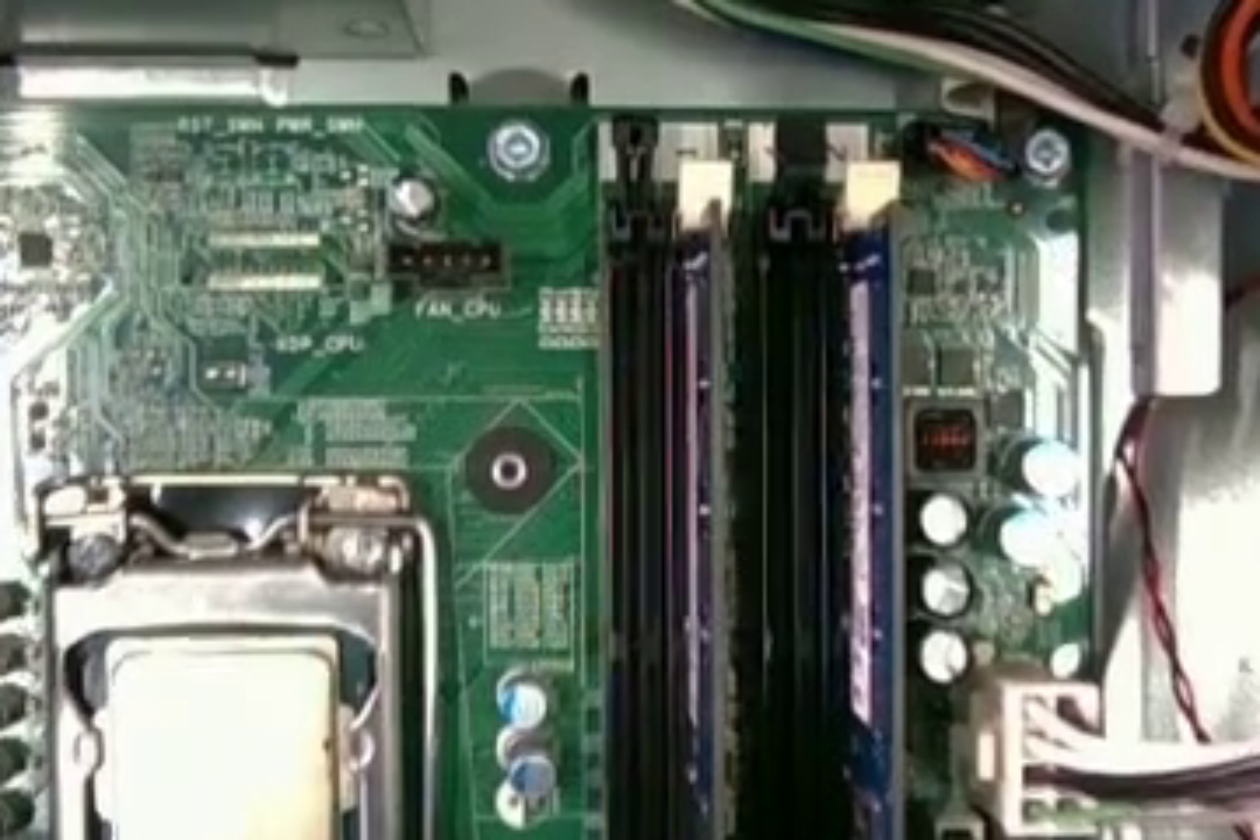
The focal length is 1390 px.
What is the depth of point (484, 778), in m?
0.190
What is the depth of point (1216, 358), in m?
0.200
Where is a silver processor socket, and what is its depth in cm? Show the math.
Position in the image: (222, 761)
Opposite edges: (55, 751), (440, 737)
Apparent size = √((440 − 55)² + (751 − 737)²) = 385 px
Real size ≈ 5.0 cm
Distance from the camera = focal length × real size / apparent size = 1390 × 5.0 / 385 = 18.1 cm
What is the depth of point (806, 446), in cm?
18.2
